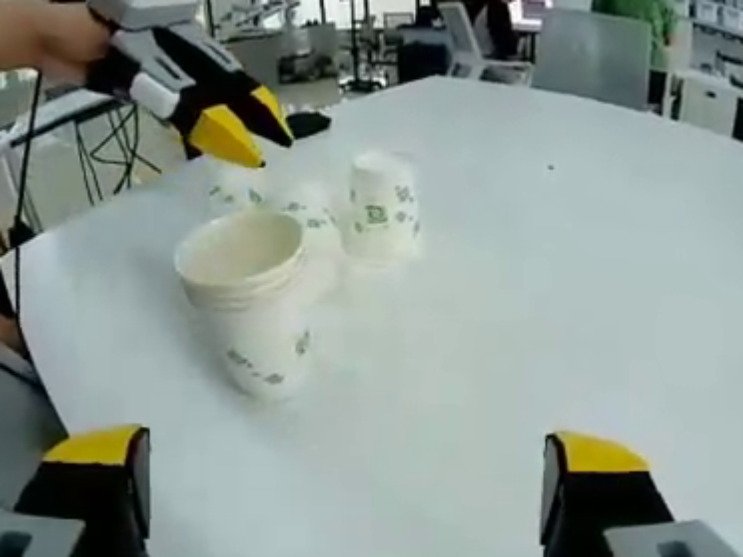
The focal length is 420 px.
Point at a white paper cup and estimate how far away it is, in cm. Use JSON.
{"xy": [242, 264], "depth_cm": 24.7}
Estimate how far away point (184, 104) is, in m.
0.24
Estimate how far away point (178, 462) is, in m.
0.21
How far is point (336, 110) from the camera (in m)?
0.89
